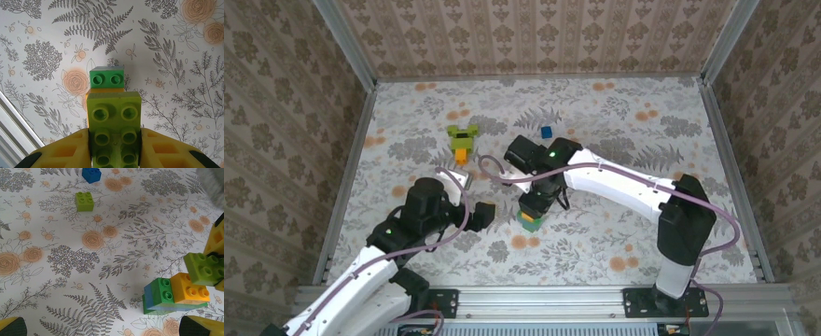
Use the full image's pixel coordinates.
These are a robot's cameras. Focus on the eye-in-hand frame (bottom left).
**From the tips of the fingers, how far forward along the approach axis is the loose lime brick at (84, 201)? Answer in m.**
0.258

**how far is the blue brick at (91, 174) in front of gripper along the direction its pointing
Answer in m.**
0.329

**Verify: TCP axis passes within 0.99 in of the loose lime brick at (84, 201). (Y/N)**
N

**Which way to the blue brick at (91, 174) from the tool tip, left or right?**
left

